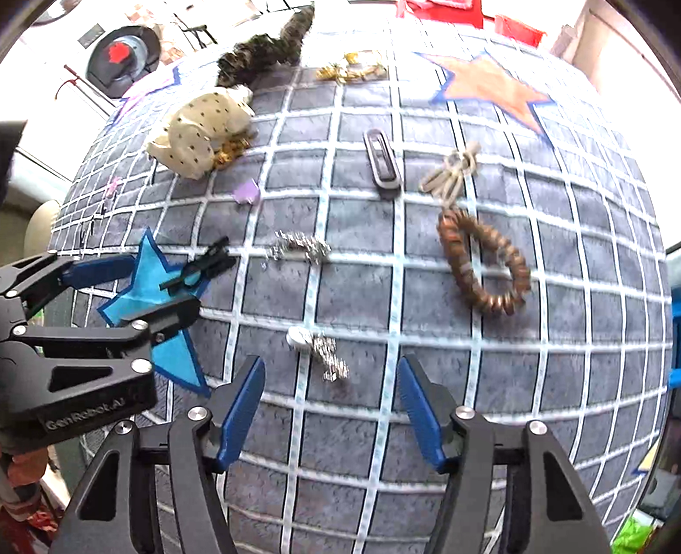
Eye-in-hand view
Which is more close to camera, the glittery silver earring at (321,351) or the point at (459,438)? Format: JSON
{"answer": "point at (459,438)"}

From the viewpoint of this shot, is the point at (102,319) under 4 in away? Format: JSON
{"answer": false}

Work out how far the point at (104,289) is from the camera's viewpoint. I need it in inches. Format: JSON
{"answer_in": 6.5}

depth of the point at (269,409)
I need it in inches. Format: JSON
{"answer_in": 4.9}

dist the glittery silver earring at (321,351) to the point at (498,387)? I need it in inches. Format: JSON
{"answer_in": 3.7}

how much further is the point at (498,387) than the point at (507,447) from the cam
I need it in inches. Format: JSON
{"answer_in": 2.1}

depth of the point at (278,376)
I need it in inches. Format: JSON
{"answer_in": 5.1}

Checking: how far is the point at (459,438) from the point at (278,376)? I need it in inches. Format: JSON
{"answer_in": 3.7}

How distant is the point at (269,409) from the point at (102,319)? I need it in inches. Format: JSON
{"answer_in": 6.6}

